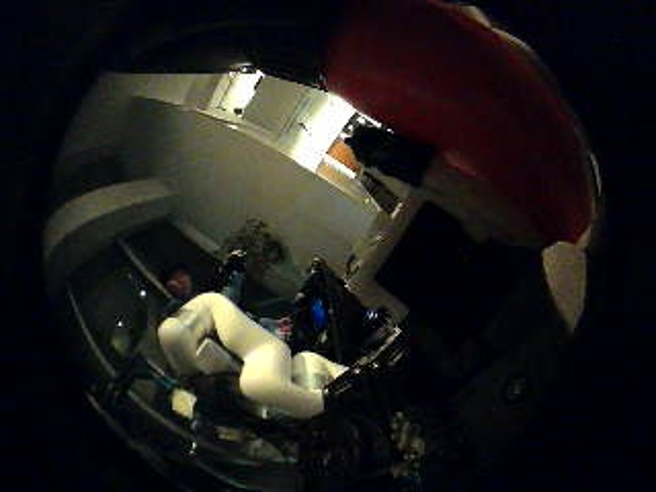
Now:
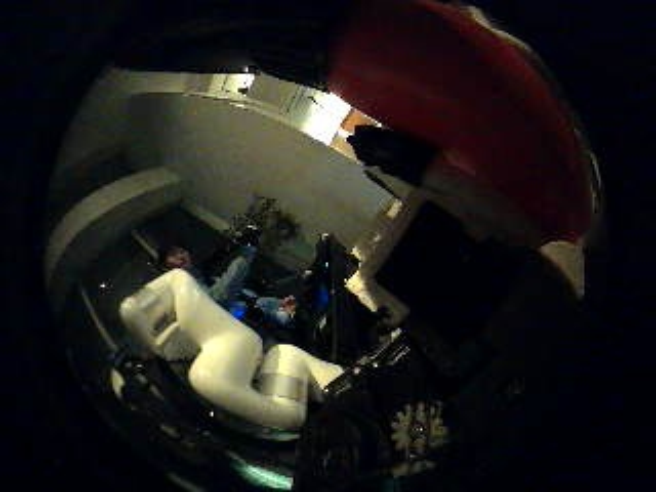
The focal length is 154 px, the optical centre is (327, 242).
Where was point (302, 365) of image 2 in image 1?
[323, 366]
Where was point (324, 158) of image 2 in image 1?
[310, 185]
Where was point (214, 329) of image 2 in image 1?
[254, 342]
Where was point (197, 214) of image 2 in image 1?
[186, 231]
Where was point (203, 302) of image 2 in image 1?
[242, 319]
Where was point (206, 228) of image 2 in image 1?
[192, 246]
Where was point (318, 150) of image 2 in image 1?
[305, 176]
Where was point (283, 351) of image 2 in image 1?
[306, 357]
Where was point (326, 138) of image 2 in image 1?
[312, 165]
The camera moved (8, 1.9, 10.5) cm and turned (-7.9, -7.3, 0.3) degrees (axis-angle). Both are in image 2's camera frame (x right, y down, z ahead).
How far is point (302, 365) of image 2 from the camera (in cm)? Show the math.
Same point in image 1: (323, 366)
Lens distortion: too large to triangulate
Depth by eye ≈ 24.7 cm
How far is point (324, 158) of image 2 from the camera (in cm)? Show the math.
Same point in image 1: (310, 185)
Lens distortion: too large to triangulate
Depth by eye ≈ 151.2 cm
